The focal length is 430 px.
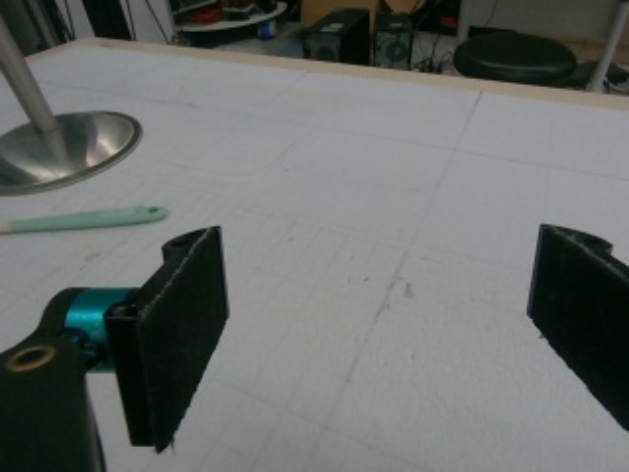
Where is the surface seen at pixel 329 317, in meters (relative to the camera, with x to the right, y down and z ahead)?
(0.008, 0.043, 0.227)

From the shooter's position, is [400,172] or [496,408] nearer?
[496,408]

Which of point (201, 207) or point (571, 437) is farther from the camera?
point (201, 207)

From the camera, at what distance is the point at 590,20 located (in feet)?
5.218

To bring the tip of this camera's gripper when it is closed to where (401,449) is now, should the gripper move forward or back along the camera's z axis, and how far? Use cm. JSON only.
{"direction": "forward", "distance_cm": 6.1}

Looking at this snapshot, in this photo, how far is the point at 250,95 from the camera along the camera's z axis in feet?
1.521

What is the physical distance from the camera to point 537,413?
178 mm

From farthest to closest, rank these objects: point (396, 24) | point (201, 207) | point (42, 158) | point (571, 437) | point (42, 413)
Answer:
point (396, 24)
point (42, 158)
point (201, 207)
point (571, 437)
point (42, 413)

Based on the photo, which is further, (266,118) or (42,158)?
(266,118)

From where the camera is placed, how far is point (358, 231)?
0.278 m

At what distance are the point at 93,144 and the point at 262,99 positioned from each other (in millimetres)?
170

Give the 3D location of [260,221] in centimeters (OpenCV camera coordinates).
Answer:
(-3.7, -1.0, 29.4)

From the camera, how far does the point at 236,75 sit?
51.5 centimetres

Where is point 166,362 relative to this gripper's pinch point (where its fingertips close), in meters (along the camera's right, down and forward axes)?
(-0.039, 0.015, -0.038)

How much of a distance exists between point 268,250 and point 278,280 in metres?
0.027

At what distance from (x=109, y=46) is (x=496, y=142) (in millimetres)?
584

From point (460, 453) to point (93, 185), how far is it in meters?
0.319

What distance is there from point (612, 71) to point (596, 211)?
2171 millimetres

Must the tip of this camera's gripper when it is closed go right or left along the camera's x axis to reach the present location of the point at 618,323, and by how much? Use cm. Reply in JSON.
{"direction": "right", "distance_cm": 4.0}

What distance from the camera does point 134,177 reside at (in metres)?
0.349

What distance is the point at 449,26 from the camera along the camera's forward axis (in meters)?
2.356

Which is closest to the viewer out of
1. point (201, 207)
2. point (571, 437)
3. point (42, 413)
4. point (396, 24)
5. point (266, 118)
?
point (42, 413)

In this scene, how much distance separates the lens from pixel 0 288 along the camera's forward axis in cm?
26.2

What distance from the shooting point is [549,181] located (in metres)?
0.305

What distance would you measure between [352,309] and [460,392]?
0.068m

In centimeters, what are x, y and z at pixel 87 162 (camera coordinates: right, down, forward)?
(-18.9, -6.1, 36.3)

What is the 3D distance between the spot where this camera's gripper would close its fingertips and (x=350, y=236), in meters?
0.163
